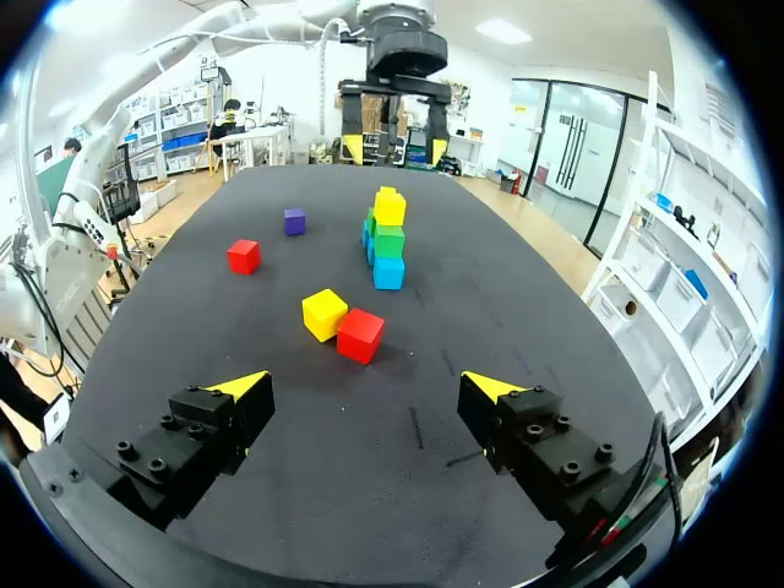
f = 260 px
Using a heat-style depth colormap where near is light and far is dark, would the purple cube at (292, 214) or the yellow cube at (325, 309) be the darker patch? Pick the yellow cube at (325, 309) or the purple cube at (292, 214).
A) the yellow cube
B) the purple cube
B
Which of the purple cube at (292, 214) or the yellow cube at (325, 309) could a straight wire from the camera reach using the shorter length?
A) the yellow cube
B) the purple cube
A
In top-left-origin pixel coordinates, is the y of the purple cube at (292, 214) minus the y of the red cube at (360, 330) positive or negative?
A) positive
B) negative
B
